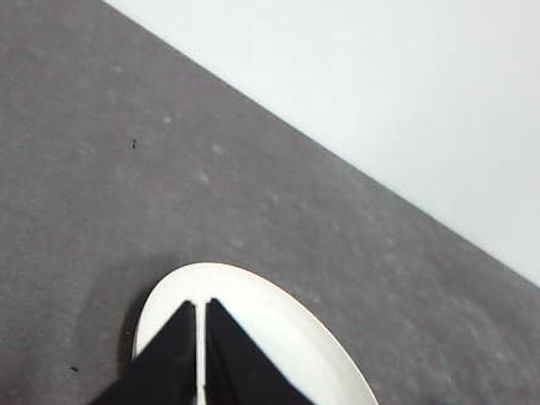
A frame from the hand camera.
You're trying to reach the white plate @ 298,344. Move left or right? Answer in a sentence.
Aligning the TCP with the white plate @ 298,344 requires a shift to the right.
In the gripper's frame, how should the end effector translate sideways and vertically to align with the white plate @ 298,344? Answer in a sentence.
The in-plane displacement from the gripper axis to the white plate @ 298,344 amounts to 2.8 inches right and 7.6 inches down.
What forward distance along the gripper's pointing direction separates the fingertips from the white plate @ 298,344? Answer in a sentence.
The along-axis distance from the fingertips to the white plate @ 298,344 works out to 9.8 inches.
